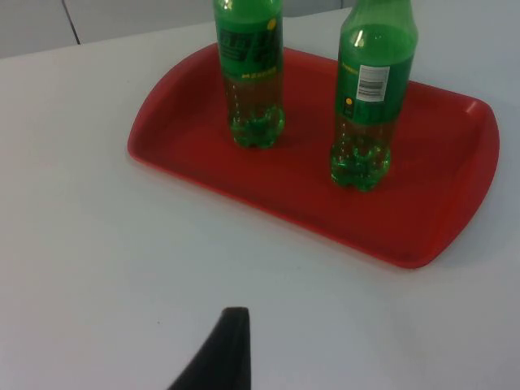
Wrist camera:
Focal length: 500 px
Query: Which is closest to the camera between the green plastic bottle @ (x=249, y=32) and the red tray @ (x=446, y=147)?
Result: the green plastic bottle
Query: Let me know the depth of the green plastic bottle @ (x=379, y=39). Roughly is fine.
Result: 38 centimeters
